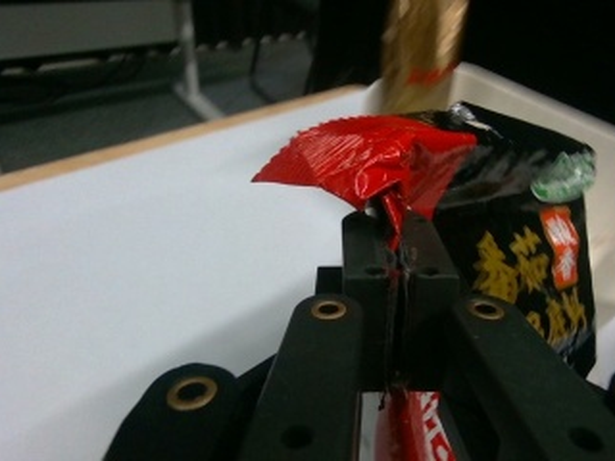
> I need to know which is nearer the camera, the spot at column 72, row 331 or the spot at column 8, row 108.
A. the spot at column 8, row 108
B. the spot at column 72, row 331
B
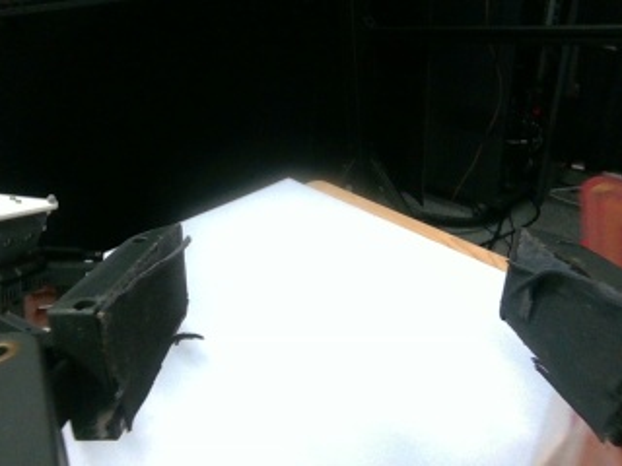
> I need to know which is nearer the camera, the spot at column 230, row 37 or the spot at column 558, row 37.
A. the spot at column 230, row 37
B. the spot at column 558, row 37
B
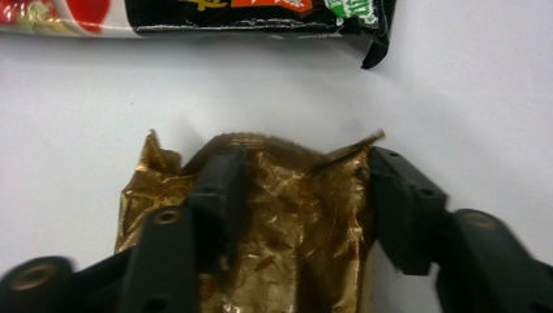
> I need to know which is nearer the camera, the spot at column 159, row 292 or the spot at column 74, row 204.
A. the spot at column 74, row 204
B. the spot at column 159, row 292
B
